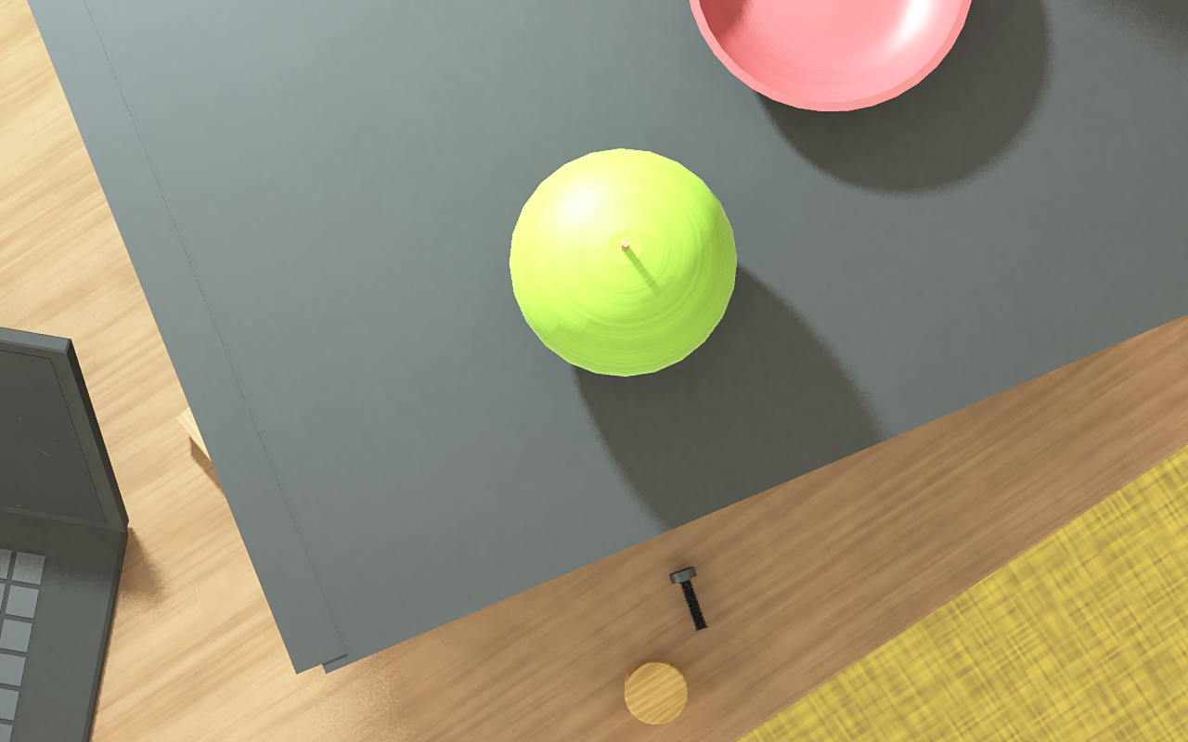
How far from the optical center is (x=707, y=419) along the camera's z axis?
681 millimetres

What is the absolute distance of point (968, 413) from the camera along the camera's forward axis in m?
1.18

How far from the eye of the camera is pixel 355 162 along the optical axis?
0.69 meters

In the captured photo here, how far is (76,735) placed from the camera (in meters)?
1.15

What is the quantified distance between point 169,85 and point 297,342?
9.7cm

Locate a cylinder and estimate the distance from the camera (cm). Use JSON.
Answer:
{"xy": [655, 691], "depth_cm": 113.8}

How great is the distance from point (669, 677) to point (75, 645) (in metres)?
0.33

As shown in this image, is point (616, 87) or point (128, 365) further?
point (128, 365)

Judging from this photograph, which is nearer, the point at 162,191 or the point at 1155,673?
the point at 162,191

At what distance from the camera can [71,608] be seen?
1156 millimetres

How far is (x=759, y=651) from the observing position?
1.17 m

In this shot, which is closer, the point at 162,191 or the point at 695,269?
the point at 695,269

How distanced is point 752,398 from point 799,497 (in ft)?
1.65

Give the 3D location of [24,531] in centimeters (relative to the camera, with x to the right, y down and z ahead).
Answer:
(-31.9, 9.0, 116.0)

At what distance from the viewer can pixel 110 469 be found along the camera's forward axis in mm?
1101

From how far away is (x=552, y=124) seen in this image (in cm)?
68.9

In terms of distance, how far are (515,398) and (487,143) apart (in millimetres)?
86

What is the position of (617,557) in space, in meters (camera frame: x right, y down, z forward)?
(0.013, 0.106, 1.171)
